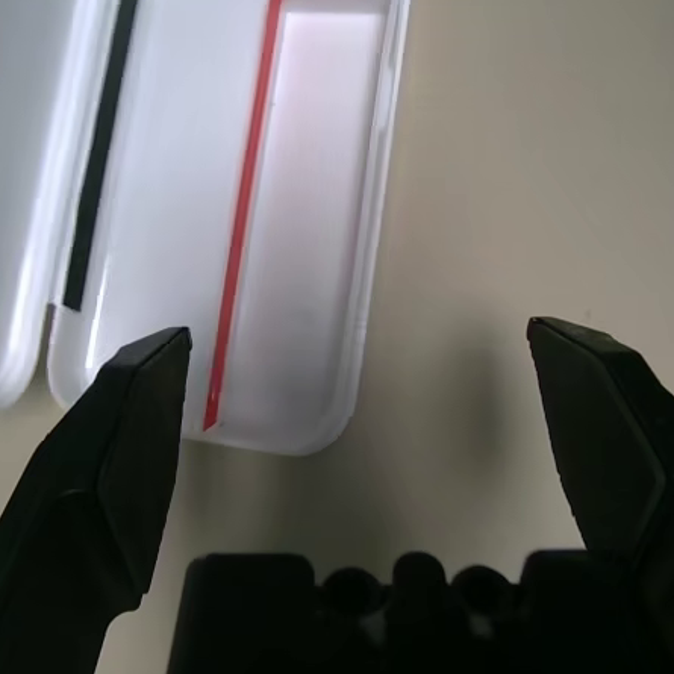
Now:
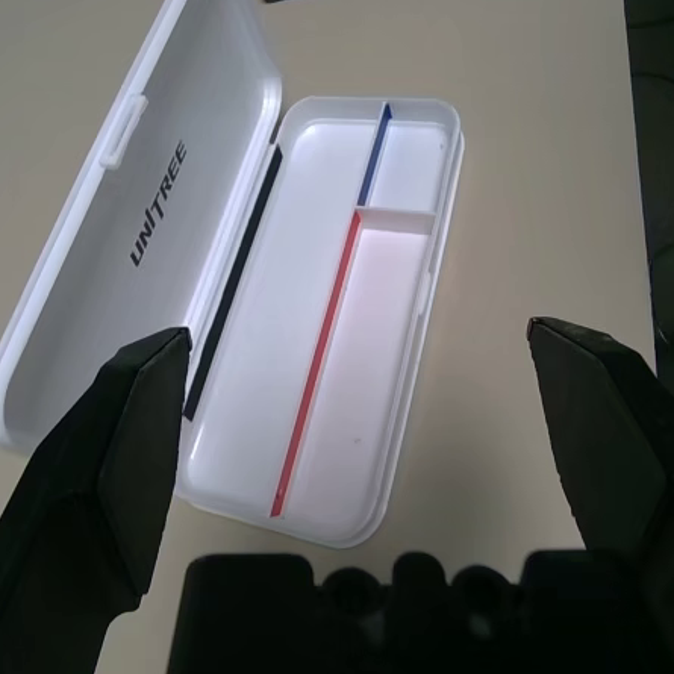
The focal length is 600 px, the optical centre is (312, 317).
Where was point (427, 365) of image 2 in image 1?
[394, 203]
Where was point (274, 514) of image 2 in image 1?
[208, 424]
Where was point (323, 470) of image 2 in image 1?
[266, 357]
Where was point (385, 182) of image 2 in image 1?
out of view
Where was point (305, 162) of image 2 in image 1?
out of view
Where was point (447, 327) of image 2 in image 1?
[417, 147]
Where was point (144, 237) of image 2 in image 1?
out of view
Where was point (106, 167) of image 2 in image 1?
out of view
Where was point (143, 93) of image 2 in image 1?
out of view
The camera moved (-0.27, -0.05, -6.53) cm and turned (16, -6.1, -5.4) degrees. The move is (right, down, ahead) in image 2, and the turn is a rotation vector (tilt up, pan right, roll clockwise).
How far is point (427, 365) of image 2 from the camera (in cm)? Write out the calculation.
Match in image 1: (394, 203)
Lens distortion: small
With the camera's turn undone = (394, 203) rotated by (-16, 6.1, 5.4) degrees = (462, 383)
Disparity in x = 462 − 427 = 35 px
Pixels from centre = 462 − 312 = 150 px
Depth = (focal length × move right − pixels from centre × move ahead) / disparity = (600 × (-0.27) − 150 × (-6.53)) / 35 = (-162 − (-979.5)) / 35 = 817.5 / 35 = 23.4 cm
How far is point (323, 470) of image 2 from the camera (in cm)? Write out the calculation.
Match in image 1: (266, 357)
Lens distortion: small
With the camera's turn undone = (266, 357) rotated by (-16, 6.1, 5.4) degrees = (317, 531)
Disparity in y = 531 − 470 = 61 px
Pixels from centre = 531 − 317 = 214 px
Depth = (focal length × move down − pixels from centre × move ahead) / disparity = (600 × (-0.05) − 214 × (-6.53)) / 61 = (-30 − (-1397.42)) / 61 = 1367.42 / 61 = 22.4 cm
